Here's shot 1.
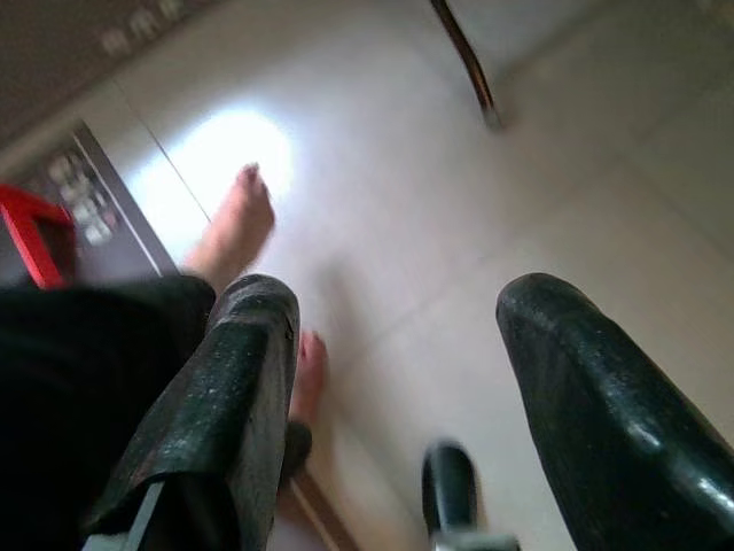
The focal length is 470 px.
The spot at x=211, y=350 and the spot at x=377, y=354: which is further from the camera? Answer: The spot at x=377, y=354.
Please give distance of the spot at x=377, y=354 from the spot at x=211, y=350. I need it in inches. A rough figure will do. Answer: 24 inches.
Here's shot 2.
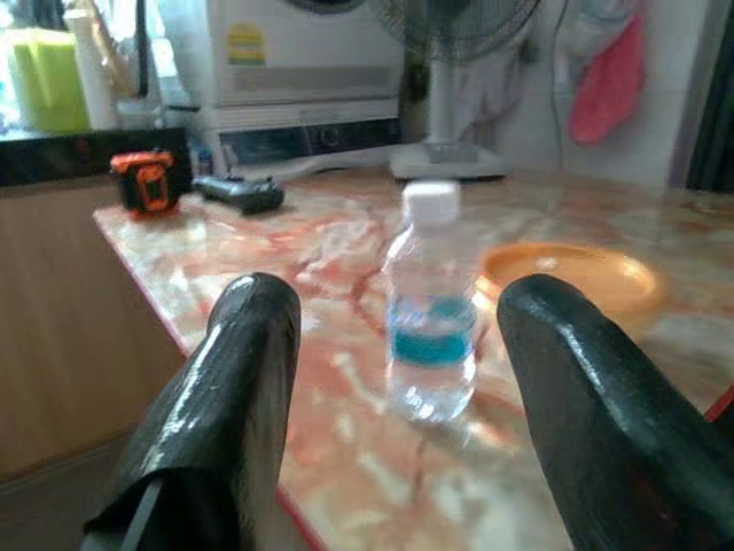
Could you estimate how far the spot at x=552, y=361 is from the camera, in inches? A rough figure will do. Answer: 3 inches.
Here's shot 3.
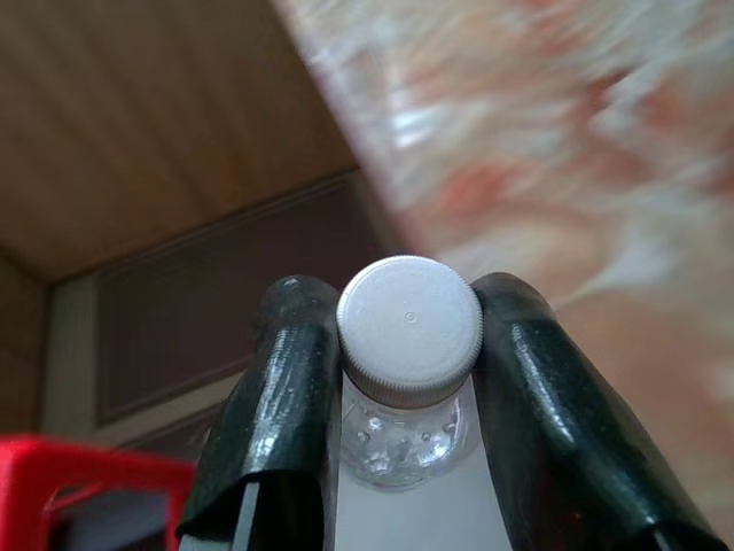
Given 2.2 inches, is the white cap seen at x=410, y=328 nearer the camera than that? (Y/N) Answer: N.
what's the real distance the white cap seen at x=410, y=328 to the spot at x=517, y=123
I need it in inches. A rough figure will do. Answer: 10 inches.
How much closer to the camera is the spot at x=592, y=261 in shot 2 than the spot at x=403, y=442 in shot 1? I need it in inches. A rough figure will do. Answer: 11 inches.
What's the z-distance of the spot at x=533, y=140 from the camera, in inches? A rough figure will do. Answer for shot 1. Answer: 31 inches.
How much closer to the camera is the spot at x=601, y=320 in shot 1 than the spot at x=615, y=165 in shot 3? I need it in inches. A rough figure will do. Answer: 7 inches.
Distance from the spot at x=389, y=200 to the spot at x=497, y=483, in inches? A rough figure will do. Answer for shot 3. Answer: 8 inches.
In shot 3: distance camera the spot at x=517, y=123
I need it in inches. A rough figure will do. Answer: 11 inches.
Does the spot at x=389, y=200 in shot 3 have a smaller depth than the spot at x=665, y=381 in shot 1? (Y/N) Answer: N.
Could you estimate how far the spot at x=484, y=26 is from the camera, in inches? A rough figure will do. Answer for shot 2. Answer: 33 inches.
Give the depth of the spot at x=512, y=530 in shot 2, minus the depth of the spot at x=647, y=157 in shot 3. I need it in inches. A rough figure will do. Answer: -2 inches.
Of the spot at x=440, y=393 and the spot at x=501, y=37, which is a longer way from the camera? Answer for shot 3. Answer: The spot at x=501, y=37.
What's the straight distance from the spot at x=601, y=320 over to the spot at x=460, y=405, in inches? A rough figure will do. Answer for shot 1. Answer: 24 inches.
